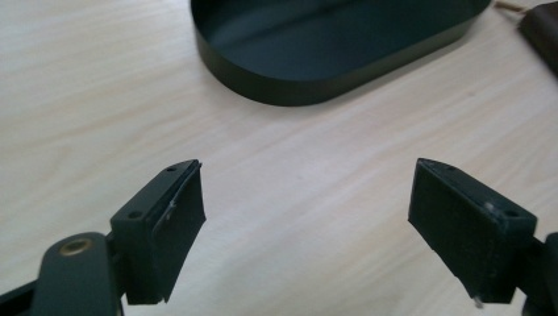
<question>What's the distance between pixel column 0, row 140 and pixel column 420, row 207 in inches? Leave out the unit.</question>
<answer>9.5</answer>
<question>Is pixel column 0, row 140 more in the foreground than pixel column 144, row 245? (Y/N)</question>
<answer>N</answer>
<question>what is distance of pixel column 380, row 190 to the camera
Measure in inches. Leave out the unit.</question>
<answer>7.7</answer>
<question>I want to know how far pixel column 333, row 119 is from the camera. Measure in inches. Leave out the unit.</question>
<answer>8.5</answer>
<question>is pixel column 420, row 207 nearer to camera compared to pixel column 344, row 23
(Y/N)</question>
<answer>Y</answer>
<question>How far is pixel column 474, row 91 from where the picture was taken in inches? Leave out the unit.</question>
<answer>9.6</answer>
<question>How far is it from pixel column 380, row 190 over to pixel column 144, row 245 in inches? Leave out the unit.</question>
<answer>6.5</answer>
